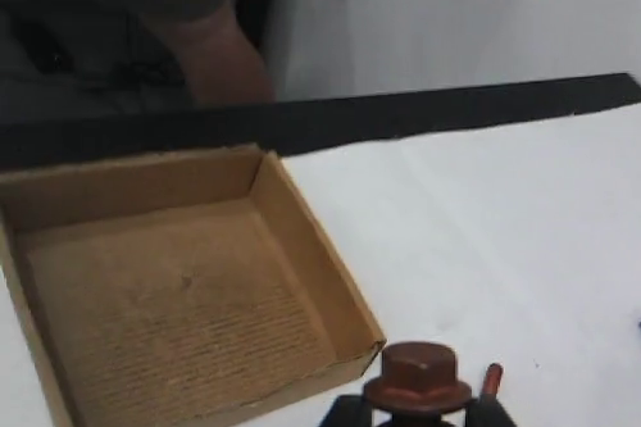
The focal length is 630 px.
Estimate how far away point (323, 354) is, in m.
0.358
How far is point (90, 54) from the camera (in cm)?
150.9
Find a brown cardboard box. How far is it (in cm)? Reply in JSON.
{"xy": [189, 304], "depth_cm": 35.2}
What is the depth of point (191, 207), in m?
0.396
